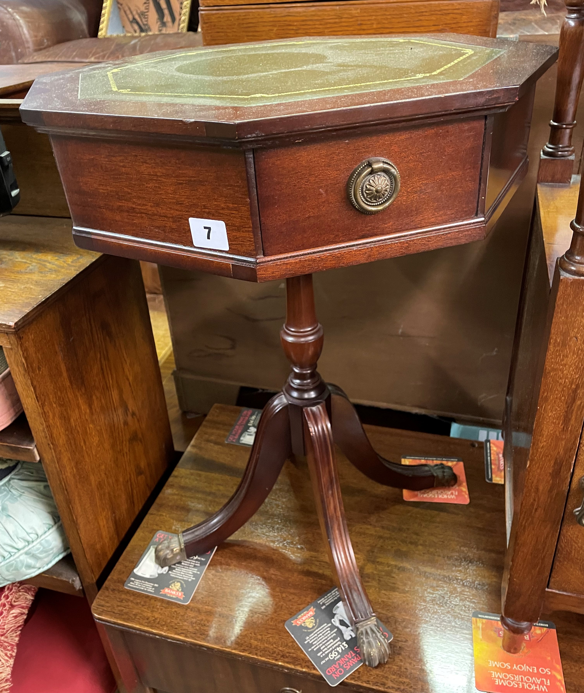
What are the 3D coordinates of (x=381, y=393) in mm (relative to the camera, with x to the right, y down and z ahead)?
(205, 108, 1341)

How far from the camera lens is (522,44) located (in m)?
0.74

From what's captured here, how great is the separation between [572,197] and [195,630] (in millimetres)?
833

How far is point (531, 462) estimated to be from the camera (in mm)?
621

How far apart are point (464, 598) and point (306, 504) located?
1.04ft

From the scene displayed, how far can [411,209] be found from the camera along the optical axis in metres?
0.58

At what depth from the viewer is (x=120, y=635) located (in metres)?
0.93

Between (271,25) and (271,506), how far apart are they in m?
0.84

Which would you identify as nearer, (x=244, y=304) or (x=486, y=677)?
(x=486, y=677)

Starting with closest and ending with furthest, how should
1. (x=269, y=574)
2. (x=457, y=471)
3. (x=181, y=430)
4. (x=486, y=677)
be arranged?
(x=486, y=677)
(x=269, y=574)
(x=457, y=471)
(x=181, y=430)

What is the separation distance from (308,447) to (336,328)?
16.2 inches

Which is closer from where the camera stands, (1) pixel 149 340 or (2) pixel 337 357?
(1) pixel 149 340

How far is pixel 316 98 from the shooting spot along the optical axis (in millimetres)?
526

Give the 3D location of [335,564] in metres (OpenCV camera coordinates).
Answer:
(0.07, 0.33, 0.89)

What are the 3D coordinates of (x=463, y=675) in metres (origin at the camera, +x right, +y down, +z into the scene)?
(0.24, 0.46, 0.81)

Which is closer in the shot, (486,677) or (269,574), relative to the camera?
(486,677)

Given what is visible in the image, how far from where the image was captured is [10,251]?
91 centimetres

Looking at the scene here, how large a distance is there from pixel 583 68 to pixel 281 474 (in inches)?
33.0

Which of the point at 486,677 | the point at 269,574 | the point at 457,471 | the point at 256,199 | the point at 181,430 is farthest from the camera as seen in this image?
the point at 181,430

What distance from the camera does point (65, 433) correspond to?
33.9 inches

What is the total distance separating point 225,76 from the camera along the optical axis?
657 millimetres

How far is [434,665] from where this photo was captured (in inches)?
32.3

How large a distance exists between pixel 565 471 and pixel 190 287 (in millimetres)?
916
